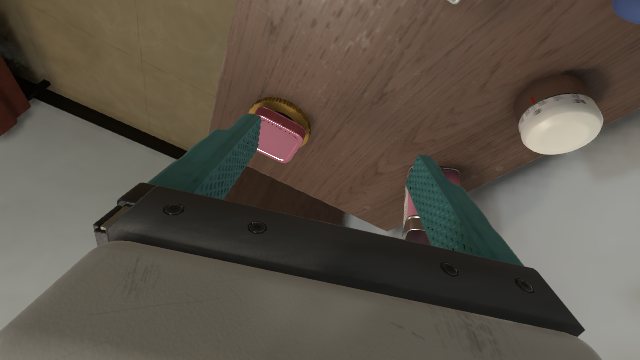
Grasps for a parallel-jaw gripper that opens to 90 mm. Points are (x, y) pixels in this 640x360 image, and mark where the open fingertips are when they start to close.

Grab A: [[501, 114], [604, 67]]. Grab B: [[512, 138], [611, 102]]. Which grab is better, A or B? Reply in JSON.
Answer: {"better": "B", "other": "slips"}

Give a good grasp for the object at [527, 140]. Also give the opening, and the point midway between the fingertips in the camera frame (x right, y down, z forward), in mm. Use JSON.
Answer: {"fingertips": [[506, 132], [610, 95]], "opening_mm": 84, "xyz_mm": [239, -66, 283]}

